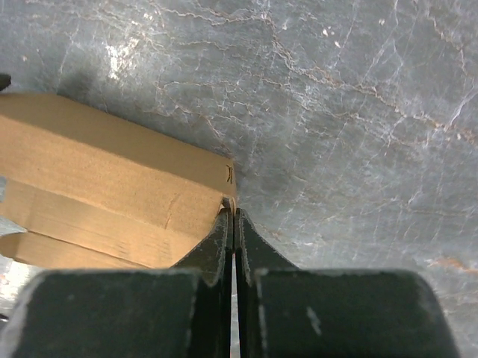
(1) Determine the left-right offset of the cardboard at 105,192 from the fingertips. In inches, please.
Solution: 2.2 to the left
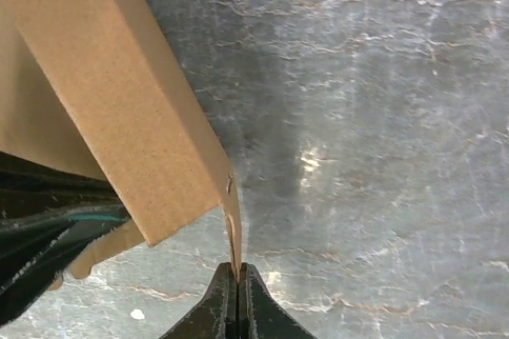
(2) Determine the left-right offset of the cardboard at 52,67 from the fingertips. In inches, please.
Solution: 1.9 to the left
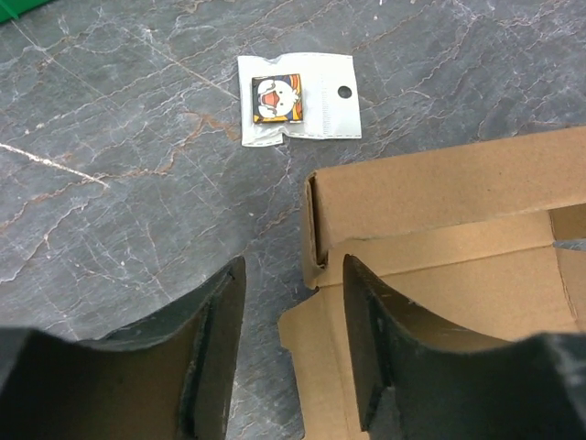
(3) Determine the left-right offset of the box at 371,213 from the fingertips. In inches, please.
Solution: 0.8 to the right
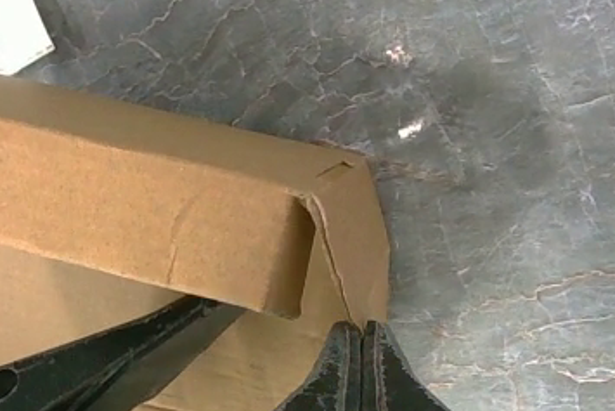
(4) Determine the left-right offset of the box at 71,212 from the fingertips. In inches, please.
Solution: 2.2 to the left
